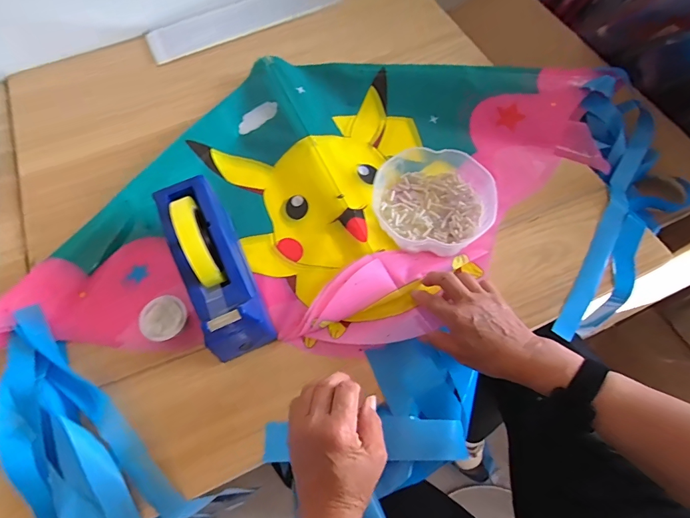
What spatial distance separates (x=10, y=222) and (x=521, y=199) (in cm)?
73.9

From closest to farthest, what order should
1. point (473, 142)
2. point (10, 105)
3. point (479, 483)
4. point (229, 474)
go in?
point (229, 474) < point (473, 142) < point (10, 105) < point (479, 483)

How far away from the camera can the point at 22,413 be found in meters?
0.426

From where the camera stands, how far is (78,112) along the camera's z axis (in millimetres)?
697

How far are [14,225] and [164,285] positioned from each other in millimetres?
263

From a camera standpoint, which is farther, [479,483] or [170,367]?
[479,483]

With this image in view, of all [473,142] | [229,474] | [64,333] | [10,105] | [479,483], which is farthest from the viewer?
[479,483]

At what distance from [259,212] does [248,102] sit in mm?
204

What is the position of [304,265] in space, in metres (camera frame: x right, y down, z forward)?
(-0.053, 0.009, 0.526)

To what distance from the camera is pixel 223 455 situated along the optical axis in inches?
16.66

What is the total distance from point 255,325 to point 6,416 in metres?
0.275

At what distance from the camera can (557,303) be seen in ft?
1.612

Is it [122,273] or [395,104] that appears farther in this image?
[395,104]

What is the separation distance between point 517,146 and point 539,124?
46 mm

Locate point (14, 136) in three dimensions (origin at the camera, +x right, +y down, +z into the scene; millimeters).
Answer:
(-548, -204, 669)

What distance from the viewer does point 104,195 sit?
64.2 centimetres

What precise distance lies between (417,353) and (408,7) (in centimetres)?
62.6

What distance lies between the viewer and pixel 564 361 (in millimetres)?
374

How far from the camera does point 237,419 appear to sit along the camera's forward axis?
430 millimetres

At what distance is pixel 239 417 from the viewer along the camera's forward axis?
16.96 inches

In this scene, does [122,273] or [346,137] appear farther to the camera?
[346,137]

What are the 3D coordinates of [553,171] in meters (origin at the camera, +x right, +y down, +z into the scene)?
(0.308, -0.129, 0.589)

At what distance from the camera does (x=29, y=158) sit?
648mm
